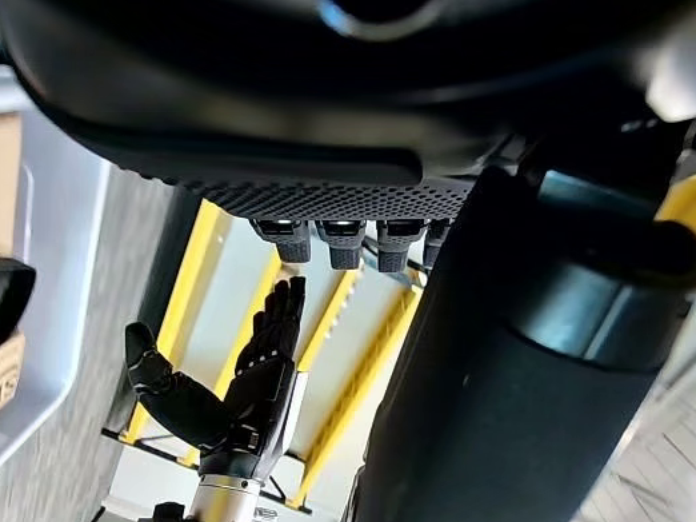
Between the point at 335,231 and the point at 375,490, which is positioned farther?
the point at 335,231

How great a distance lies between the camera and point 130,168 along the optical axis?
7.6 centimetres

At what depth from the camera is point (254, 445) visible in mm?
314

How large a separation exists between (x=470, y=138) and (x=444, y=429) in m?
0.04

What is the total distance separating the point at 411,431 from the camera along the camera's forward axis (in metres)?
0.07

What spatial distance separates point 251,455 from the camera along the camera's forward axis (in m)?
0.31

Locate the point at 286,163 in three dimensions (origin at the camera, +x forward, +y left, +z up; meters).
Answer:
(0.067, 0.010, 0.015)

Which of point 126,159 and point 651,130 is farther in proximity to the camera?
point 126,159

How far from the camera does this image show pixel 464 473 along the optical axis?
64 millimetres

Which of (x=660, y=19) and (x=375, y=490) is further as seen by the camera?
(x=375, y=490)

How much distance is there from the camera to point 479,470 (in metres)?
0.06

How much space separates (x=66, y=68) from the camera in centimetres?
5.5

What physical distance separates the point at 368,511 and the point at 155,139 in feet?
0.25

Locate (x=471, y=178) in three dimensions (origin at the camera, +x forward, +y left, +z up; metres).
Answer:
(0.069, -0.021, 0.014)

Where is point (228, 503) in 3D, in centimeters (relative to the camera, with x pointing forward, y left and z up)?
(30.5, 9.3, -18.9)

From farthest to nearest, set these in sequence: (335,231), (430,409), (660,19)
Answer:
1. (335,231)
2. (430,409)
3. (660,19)

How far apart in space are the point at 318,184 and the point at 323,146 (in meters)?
0.02

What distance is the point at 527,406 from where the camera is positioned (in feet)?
0.19

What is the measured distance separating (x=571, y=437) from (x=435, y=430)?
0.82 inches

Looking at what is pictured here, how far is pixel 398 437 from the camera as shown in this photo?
0.07 metres

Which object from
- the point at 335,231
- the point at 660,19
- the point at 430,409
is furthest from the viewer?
the point at 335,231

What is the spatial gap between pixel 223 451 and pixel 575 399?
0.32 m

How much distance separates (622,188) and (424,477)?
55 millimetres
